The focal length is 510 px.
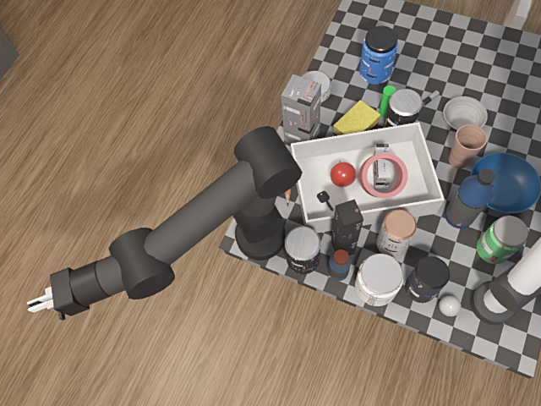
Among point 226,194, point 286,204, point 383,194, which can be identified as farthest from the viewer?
point 286,204

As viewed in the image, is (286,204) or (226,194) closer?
(226,194)

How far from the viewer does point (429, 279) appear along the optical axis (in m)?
0.99

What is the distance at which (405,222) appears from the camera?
104.0cm

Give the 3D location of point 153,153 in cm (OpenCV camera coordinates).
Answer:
(-53.7, -22.7, 232.6)

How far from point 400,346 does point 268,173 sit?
4.300 ft

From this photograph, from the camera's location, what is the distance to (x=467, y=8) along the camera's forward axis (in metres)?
2.55

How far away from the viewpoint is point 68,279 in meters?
0.88

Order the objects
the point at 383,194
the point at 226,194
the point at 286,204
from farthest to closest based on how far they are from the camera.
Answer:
the point at 286,204 > the point at 383,194 > the point at 226,194

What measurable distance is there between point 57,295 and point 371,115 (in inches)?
31.93

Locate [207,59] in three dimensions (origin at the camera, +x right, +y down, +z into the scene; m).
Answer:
(-0.313, -0.712, 2.529)

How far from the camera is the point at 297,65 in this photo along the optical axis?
247.6cm

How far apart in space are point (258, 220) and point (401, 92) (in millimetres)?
474

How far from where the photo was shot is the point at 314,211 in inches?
46.91

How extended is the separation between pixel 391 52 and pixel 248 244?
1.880 feet

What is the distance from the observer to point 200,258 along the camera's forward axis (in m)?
2.10

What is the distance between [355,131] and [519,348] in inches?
22.96

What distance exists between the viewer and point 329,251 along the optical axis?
115.3 cm

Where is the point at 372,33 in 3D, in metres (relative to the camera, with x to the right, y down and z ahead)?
(0.244, -0.407, 1.233)

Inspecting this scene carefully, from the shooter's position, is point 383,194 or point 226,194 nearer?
point 226,194

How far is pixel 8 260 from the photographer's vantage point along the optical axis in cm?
215.4

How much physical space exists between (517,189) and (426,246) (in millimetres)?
254
